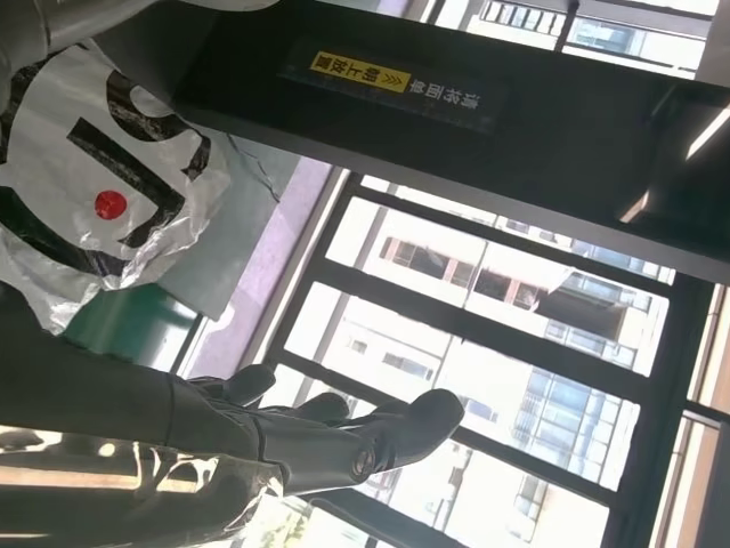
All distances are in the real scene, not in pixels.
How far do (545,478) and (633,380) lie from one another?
47.9 centimetres

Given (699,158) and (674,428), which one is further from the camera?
(674,428)

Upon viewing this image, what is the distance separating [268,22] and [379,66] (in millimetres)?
112

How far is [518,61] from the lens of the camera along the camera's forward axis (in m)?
0.383

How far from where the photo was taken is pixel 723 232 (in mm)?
337

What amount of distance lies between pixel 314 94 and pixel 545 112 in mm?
178

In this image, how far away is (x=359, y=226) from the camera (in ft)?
7.276

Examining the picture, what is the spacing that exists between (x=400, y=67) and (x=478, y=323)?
171.7 centimetres

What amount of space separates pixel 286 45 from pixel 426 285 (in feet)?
5.691

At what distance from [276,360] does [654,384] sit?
4.735ft

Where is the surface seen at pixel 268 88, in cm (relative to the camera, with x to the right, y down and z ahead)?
(-8.1, -15.5, 40.6)

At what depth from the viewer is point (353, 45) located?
15.96 inches

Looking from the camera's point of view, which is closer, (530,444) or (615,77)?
(615,77)

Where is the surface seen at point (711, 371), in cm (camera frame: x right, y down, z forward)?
(120.9, 34.3, 179.6)

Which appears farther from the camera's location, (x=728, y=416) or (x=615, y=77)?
(x=728, y=416)

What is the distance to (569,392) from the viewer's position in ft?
6.166

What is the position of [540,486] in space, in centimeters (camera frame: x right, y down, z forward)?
(62.2, 76.1, 178.5)

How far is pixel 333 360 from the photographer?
2061mm

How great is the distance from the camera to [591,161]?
1.177 feet

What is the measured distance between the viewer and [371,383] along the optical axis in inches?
79.22

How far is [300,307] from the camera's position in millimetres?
2128
